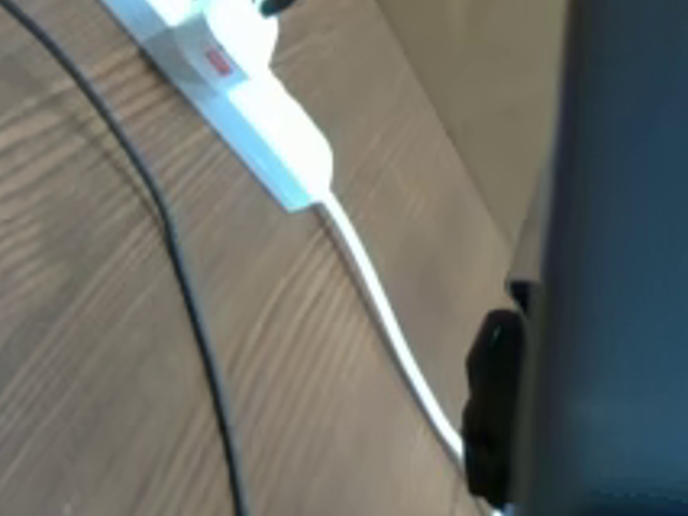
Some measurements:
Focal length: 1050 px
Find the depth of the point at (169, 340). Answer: That's 0.557 m.
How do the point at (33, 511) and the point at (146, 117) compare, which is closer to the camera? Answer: Closer: the point at (33, 511)
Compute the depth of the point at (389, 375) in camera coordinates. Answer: 0.739 m.
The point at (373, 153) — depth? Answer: I'd say 0.840 m.
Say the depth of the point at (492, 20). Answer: I'd say 0.937 m.
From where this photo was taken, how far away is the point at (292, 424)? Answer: Depth: 0.622 m.
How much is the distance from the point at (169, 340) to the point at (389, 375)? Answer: 0.219 m
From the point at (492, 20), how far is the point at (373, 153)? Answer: Best guess: 0.197 m.
